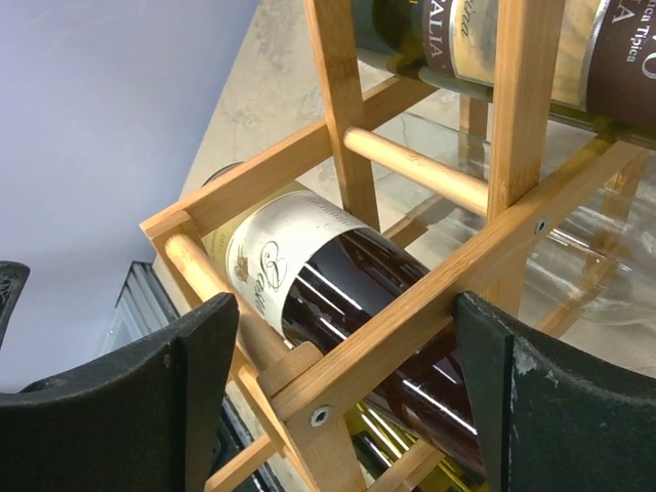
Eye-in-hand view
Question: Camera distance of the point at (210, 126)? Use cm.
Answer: 66.8 centimetres from the camera.

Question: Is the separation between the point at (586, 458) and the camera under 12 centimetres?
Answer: Yes.

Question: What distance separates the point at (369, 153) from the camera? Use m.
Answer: Around 0.199 metres.

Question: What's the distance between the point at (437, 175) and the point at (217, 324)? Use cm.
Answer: Looks like 9.9 centimetres.

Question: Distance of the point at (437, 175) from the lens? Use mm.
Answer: Around 171 millimetres.

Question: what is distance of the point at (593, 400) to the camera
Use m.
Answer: I'd estimate 0.062 metres.

